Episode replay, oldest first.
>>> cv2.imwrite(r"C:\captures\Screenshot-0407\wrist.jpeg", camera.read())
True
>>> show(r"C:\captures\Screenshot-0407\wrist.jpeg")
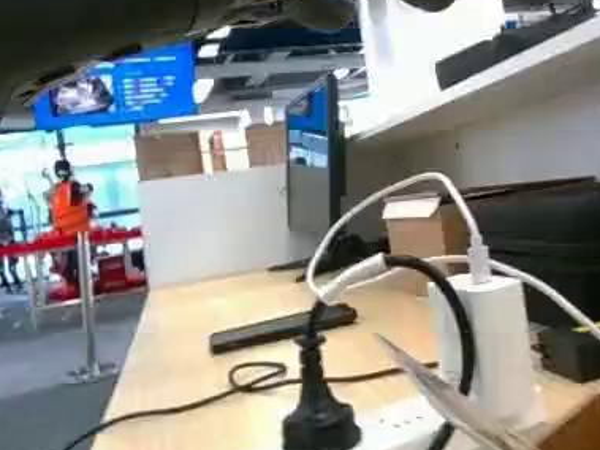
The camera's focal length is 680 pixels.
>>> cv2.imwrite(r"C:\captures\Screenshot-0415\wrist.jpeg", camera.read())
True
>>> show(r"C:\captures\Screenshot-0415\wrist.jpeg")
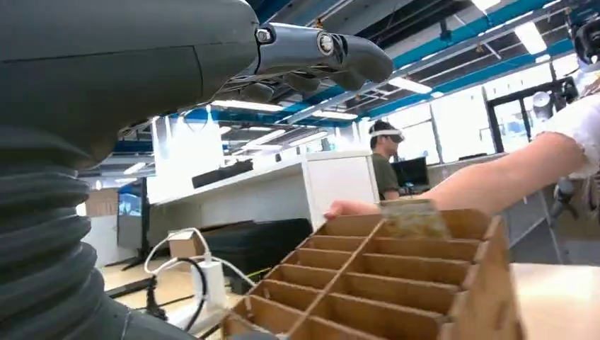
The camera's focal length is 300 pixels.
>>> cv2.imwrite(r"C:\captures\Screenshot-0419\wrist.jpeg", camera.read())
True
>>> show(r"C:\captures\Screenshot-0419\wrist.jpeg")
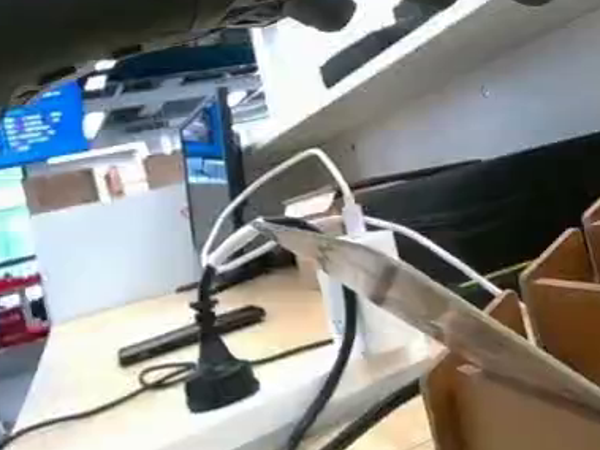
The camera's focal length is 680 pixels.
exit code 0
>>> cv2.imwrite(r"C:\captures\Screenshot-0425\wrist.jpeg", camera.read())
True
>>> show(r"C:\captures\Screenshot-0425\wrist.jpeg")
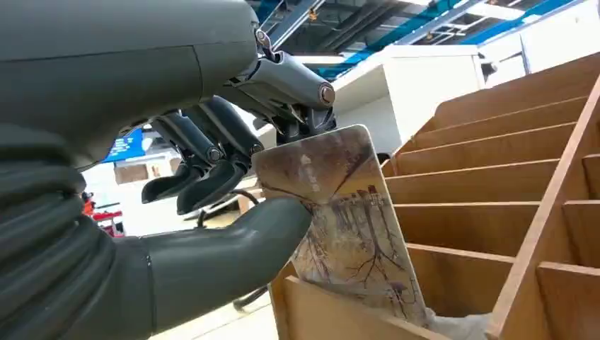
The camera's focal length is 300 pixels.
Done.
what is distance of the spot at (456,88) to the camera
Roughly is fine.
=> 0.5 m
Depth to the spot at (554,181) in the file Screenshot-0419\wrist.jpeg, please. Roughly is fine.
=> 0.6 m
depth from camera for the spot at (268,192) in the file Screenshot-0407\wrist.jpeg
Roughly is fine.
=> 1.6 m
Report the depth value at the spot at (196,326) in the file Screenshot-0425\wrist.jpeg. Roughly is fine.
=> 0.3 m
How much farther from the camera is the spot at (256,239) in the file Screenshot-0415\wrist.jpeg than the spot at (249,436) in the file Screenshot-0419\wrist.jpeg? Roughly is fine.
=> 0.3 m
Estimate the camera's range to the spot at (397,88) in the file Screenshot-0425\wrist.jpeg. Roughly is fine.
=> 0.4 m
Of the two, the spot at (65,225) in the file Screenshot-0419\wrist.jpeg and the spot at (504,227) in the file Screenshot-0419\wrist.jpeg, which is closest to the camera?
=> the spot at (504,227) in the file Screenshot-0419\wrist.jpeg
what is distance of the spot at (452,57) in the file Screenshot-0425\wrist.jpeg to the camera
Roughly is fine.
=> 0.5 m
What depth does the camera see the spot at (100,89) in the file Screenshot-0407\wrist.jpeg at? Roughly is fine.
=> 6.3 m
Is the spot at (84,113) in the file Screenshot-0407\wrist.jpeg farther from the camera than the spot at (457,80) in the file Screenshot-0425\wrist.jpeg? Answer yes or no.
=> yes
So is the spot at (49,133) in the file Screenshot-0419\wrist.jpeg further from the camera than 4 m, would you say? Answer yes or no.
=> yes
